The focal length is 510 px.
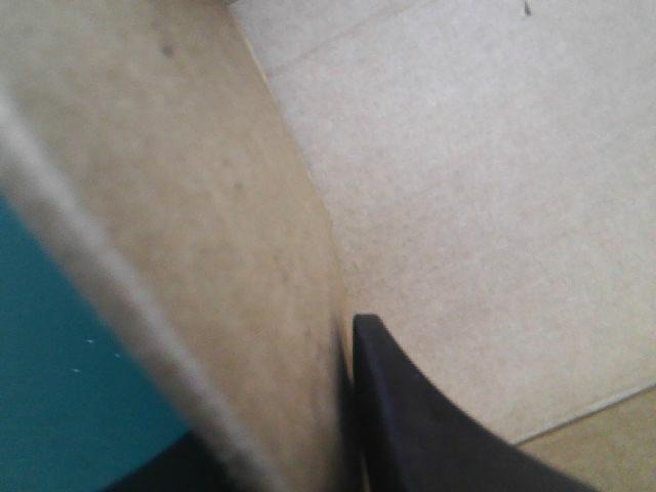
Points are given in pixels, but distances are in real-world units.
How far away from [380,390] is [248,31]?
0.101 m

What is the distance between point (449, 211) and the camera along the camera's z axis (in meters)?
0.156

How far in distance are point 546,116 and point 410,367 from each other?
0.092 metres

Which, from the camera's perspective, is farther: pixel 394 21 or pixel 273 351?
pixel 394 21

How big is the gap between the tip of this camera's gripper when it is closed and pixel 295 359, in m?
0.041

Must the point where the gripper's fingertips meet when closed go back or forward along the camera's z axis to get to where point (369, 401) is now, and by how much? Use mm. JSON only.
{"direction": "back", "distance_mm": 30}

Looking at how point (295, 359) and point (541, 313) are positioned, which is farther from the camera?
point (541, 313)

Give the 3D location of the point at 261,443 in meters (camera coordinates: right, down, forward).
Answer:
(-0.008, 0.027, 0.063)

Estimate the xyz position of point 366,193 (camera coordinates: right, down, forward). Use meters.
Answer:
(0.013, -0.008, 0.153)

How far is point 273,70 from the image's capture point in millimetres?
141

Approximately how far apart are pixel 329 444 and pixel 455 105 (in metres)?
0.100

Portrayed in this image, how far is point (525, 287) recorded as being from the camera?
0.539 feet

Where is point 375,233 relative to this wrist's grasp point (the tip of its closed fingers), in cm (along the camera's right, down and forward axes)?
(1.5, -2.8, 3.8)

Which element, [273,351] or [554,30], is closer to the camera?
[273,351]

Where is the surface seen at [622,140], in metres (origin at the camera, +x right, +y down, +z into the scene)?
(0.087, -0.023, 0.148)

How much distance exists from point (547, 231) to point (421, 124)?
0.053m

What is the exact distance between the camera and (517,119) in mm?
146

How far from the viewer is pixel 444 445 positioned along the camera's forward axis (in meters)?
0.067

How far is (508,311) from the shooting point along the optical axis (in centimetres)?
16.7

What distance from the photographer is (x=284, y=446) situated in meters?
0.068

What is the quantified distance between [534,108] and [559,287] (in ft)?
0.194

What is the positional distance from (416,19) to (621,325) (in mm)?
119

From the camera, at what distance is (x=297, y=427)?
7.3 centimetres

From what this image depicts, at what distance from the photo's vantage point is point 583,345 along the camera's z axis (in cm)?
17.2
